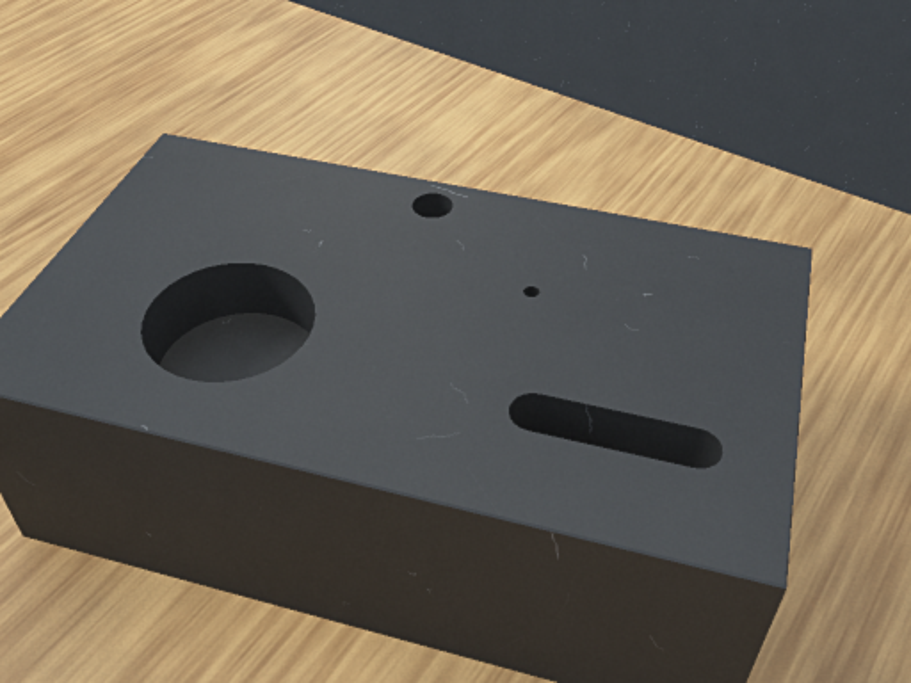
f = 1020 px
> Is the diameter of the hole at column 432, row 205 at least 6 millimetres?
Yes
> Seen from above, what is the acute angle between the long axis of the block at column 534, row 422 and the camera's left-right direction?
~17°
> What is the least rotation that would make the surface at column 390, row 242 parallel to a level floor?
~0°
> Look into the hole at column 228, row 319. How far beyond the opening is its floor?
~19 millimetres
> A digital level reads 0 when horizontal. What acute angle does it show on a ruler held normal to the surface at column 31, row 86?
~90°
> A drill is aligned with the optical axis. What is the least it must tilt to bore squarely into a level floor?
~45°
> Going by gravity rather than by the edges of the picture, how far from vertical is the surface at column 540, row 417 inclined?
~0°
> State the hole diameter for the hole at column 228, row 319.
~43 millimetres
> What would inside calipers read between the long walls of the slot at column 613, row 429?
~12 millimetres
